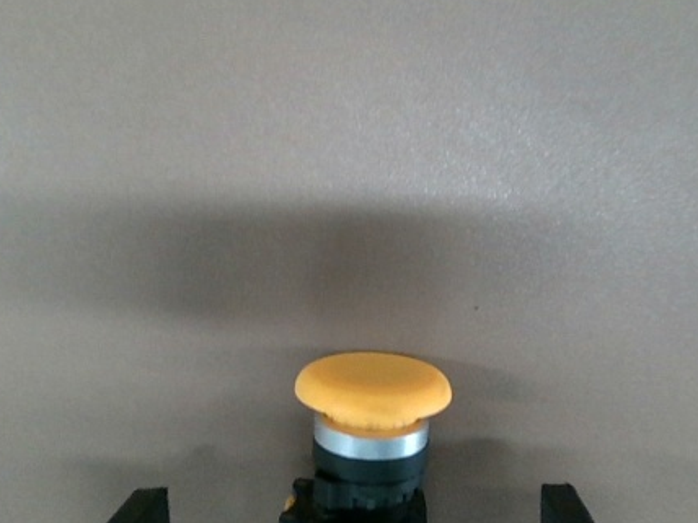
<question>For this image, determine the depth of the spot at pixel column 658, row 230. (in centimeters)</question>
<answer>17 centimeters</answer>
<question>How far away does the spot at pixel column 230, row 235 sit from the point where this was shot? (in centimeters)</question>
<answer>18 centimeters</answer>
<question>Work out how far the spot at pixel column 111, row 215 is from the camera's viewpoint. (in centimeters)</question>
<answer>18 centimeters</answer>
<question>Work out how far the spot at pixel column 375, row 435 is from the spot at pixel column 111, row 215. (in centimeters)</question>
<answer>10 centimeters</answer>
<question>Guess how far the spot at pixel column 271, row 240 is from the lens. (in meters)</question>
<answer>0.18 meters</answer>
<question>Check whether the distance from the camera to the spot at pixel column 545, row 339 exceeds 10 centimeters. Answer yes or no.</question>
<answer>yes</answer>
